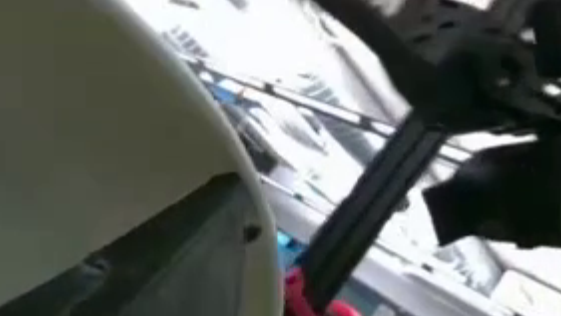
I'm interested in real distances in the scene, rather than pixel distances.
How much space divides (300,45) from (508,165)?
433.8 cm

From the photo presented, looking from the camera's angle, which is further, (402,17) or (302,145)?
(302,145)

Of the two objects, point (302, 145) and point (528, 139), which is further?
point (302, 145)

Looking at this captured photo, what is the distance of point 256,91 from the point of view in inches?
189.06

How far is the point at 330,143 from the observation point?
472.9 centimetres

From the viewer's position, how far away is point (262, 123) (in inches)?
192.40

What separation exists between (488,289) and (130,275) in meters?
4.590

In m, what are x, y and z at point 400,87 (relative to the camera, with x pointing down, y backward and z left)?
(-0.040, -0.362, -0.068)

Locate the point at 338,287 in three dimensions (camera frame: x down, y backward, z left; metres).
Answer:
(0.094, -0.489, -0.044)

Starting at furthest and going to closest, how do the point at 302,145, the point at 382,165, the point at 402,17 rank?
the point at 302,145 → the point at 382,165 → the point at 402,17

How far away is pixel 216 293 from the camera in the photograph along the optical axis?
9.0 cm

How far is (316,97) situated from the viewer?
15.182 feet

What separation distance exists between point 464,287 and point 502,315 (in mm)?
304

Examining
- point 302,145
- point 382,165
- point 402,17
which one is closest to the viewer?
point 402,17

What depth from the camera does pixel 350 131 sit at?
4619mm

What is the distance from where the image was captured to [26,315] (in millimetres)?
66

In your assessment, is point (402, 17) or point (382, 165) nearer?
point (402, 17)

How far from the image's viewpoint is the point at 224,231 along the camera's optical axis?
92mm

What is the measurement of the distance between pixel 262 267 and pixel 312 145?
466.5cm

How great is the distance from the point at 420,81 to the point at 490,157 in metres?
0.057

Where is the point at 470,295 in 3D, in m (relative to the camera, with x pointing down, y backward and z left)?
(0.910, -4.331, -1.273)

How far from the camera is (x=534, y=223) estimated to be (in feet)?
1.073

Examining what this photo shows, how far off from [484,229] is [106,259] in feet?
1.010
